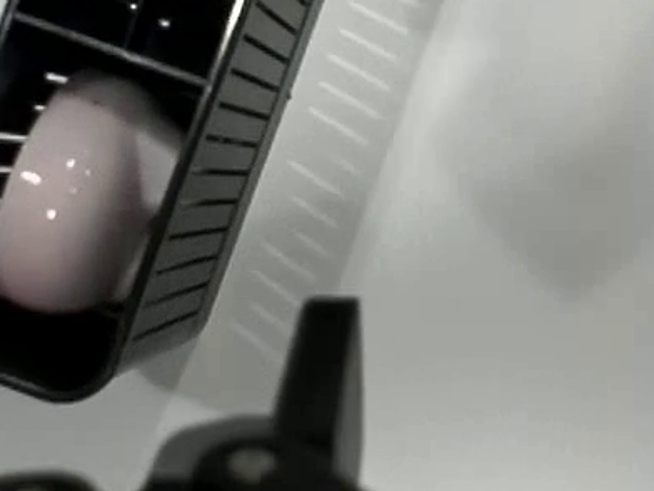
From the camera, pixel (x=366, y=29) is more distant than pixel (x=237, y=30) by 4 in.
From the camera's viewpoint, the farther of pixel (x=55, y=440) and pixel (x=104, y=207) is pixel (x=55, y=440).
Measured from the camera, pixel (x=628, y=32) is 16 in away.
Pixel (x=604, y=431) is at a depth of 17 in.
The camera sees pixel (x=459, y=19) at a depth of 17 in.
